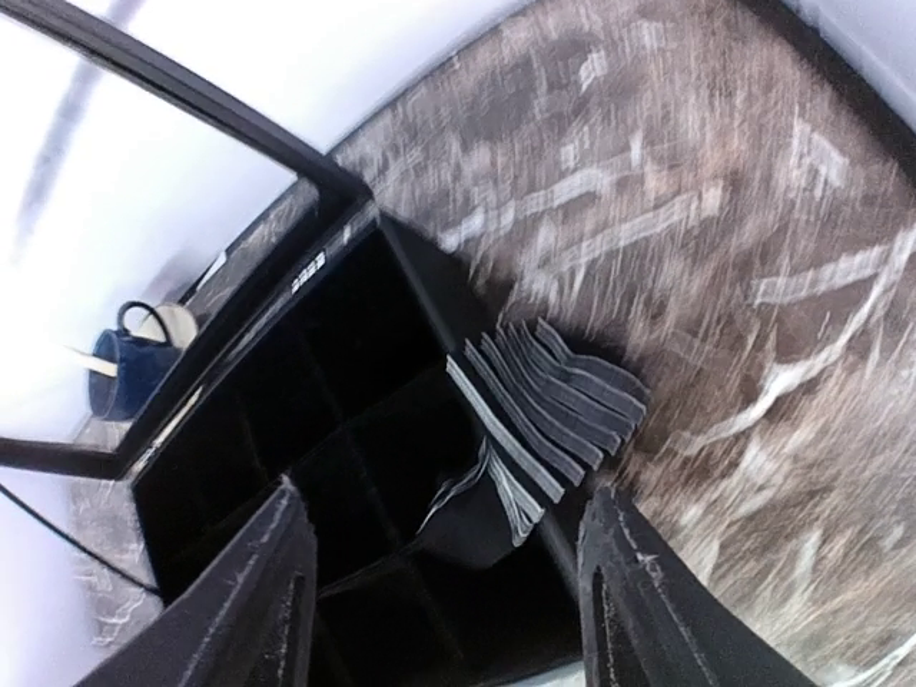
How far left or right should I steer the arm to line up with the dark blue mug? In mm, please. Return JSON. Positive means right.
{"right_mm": -284}
